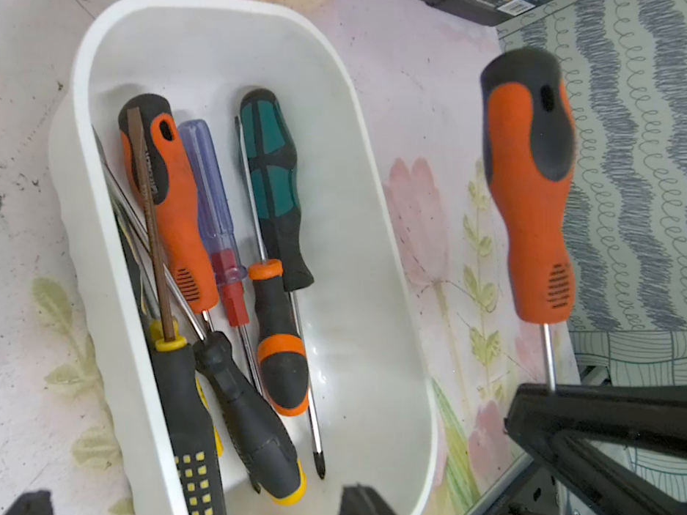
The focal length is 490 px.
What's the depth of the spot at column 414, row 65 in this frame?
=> 47.3 cm.
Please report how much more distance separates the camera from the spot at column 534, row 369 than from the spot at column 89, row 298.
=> 37.5 cm.
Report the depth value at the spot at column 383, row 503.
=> 9.5 cm.
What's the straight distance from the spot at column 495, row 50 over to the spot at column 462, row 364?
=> 34.5 cm.
